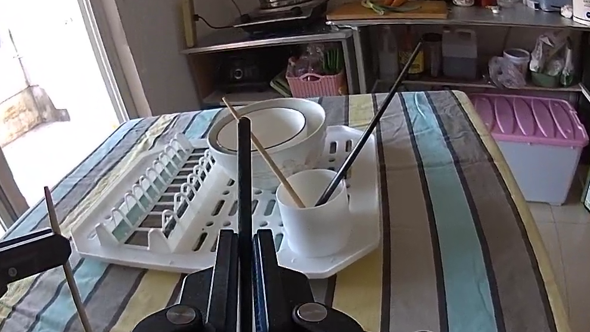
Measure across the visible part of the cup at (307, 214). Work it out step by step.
Real size ≈ 6.3 cm
Edges: (282, 219), (348, 207)
Size in pixels = sqrt((348 - 282)^2 + (219 - 207)^2) = 67 px
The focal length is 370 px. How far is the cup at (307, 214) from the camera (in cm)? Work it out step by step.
Depth = focal length * real size / size in pixels = 370 * 6.3 / 67 = 34.8 cm
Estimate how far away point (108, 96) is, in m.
1.458
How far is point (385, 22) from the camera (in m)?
1.130
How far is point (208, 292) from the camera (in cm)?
9.0
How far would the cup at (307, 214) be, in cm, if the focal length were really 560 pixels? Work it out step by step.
Depth = focal length * real size / size in pixels = 560 * 6.3 / 67 = 52.7 cm
